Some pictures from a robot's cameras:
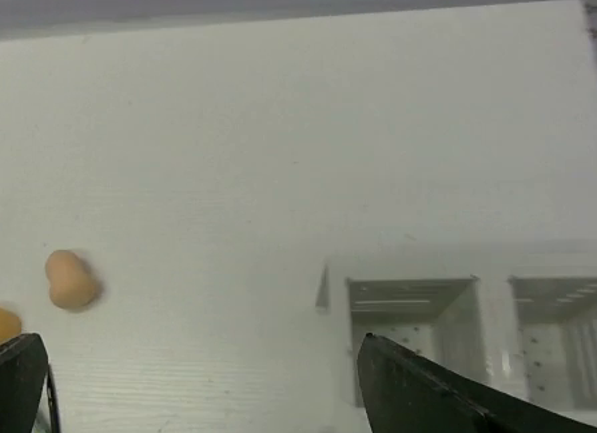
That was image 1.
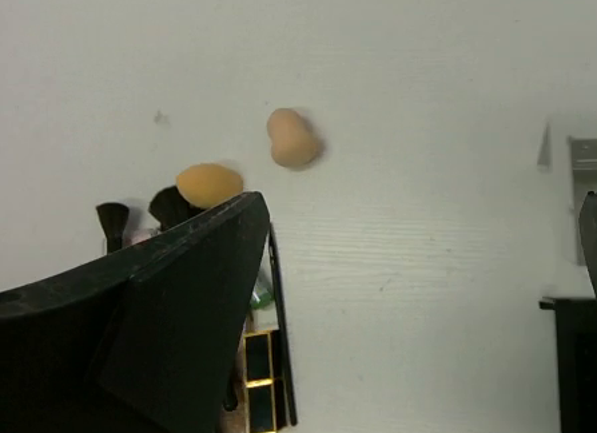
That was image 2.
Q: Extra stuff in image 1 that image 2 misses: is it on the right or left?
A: right
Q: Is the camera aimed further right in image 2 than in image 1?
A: no
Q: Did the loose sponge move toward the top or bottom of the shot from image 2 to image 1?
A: bottom
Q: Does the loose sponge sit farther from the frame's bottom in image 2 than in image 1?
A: yes
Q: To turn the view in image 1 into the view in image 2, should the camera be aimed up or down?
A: down
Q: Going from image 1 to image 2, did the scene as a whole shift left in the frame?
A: no
